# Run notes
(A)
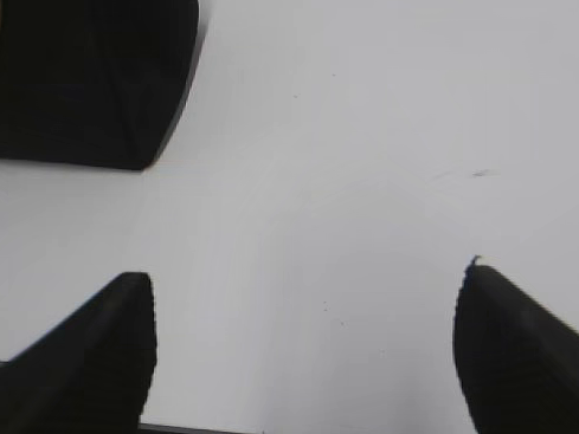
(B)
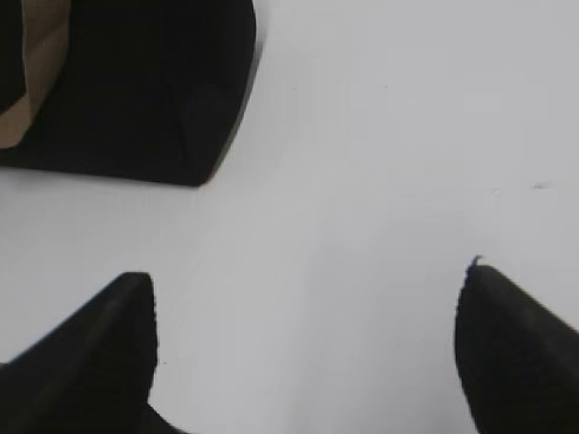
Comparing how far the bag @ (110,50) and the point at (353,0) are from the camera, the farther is the point at (353,0).
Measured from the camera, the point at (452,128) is 16 inches away.
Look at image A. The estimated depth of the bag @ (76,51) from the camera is 13 inches.
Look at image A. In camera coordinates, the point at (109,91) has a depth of 14 inches.
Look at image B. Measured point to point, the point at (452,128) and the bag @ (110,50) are 9 inches apart.
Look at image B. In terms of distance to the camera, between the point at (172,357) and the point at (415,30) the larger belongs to the point at (415,30).
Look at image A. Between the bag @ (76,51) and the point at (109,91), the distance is 1 inch.
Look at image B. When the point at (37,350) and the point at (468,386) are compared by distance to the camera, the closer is the point at (37,350).
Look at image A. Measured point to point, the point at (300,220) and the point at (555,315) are 7 inches apart.
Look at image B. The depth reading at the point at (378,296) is 14 inches.
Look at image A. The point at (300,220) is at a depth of 15 inches.
